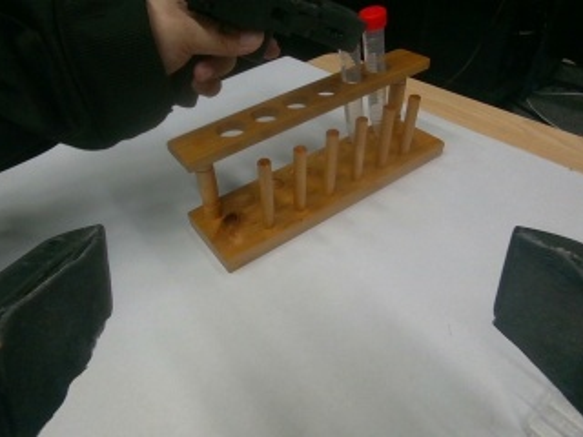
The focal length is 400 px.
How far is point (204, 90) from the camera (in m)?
0.301
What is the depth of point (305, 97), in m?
0.314
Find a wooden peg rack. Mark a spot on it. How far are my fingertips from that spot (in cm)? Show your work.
Where the fingertips would meet: at (292, 241), depth ≈ 11.2 cm
Wooden peg rack: at (246, 221), depth ≈ 31.5 cm
Forward = object depth − fingertip depth = 31.5 − 11.2 = 20.3 cm
Right of the fingertips ≈ -2.1 cm
Down from the fingertips ≈ -0.4 cm
Distance = √(forward² + right² + down²) = √(20.3² + (-2.1)² + (-0.4)²) = 20.4 cm
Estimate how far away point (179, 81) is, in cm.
28.5
